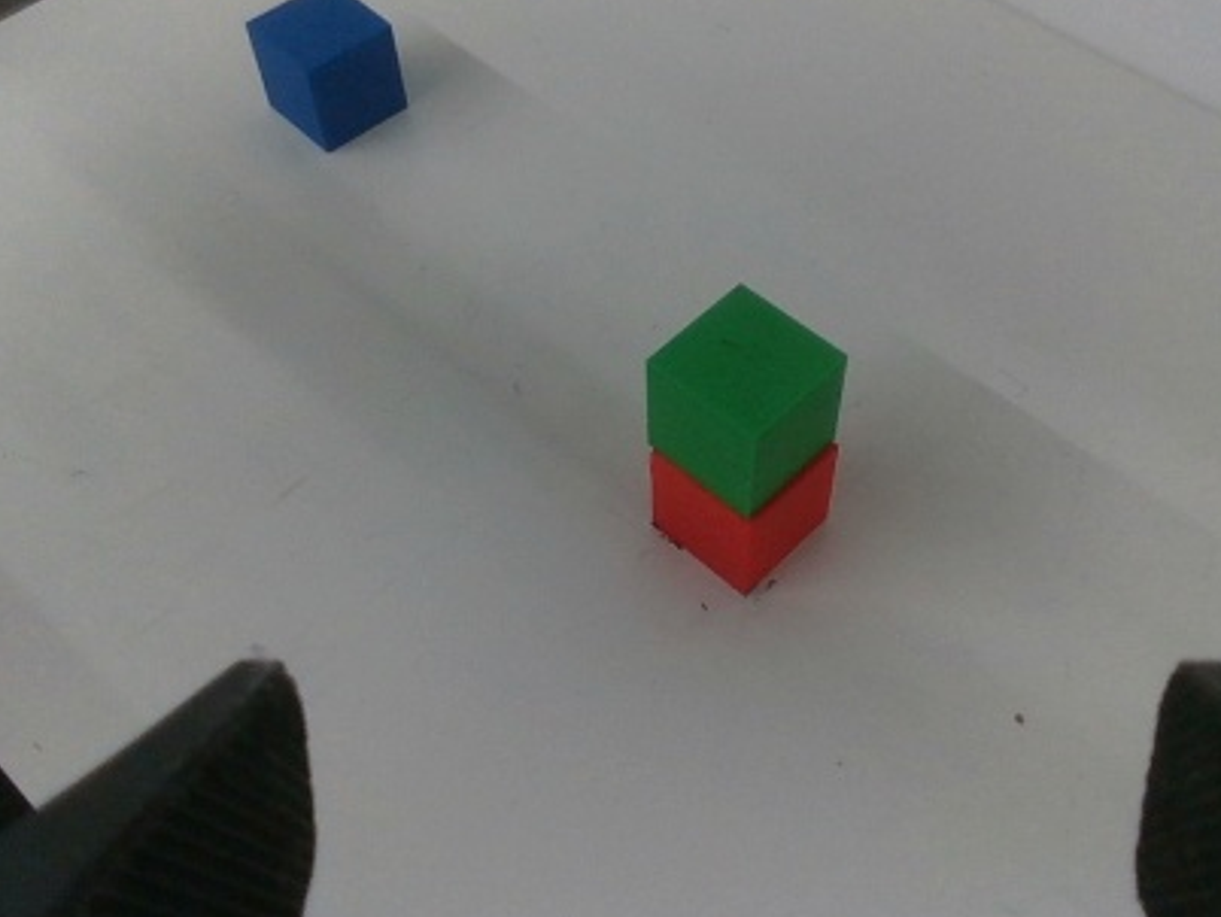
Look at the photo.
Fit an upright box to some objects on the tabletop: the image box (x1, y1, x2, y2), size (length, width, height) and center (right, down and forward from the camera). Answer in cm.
1. red cube: [650, 443, 838, 595], [6.7, 3.8, 4.7], [5.1, 2.6, 51.9] cm

